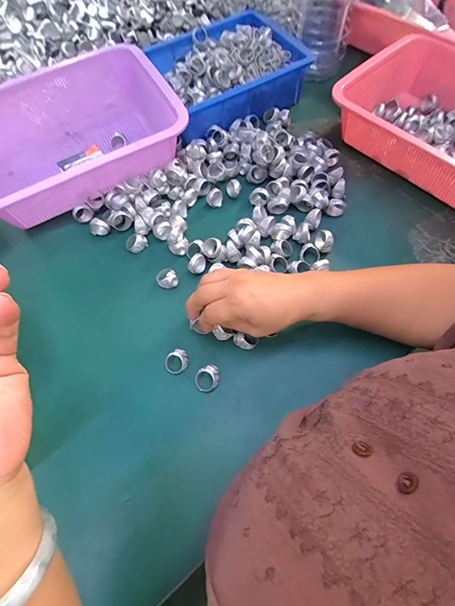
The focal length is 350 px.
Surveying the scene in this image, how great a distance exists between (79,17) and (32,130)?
0.227 meters

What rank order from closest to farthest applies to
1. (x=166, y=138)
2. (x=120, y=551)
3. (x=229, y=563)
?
(x=229, y=563) < (x=120, y=551) < (x=166, y=138)

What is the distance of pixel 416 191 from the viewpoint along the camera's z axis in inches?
19.52

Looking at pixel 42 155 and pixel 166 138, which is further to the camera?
pixel 42 155

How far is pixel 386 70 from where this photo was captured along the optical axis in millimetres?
546

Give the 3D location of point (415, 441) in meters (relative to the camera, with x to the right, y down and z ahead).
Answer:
(0.117, 0.086, 0.215)

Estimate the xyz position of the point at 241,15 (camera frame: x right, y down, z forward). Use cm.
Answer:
(2.4, -49.5, 59.4)

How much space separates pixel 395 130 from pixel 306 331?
280 millimetres

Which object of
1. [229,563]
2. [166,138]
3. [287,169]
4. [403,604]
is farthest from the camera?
[287,169]

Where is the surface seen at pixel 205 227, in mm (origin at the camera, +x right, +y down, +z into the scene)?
(-31, -107, 489)

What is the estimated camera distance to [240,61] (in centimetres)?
53.6

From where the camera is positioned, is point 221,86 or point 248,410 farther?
point 221,86

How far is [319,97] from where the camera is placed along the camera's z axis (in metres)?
0.622

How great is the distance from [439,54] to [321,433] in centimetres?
59.7

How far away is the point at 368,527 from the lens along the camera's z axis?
190 millimetres

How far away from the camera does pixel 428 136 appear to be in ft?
1.674

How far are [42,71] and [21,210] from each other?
0.924 feet

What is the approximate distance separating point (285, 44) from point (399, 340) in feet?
1.618

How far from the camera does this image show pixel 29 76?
1.824ft

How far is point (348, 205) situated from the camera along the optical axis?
48.6cm

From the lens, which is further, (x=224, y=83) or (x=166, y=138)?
(x=224, y=83)

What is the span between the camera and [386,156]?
493 millimetres

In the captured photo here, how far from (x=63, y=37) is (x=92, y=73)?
0.105 metres
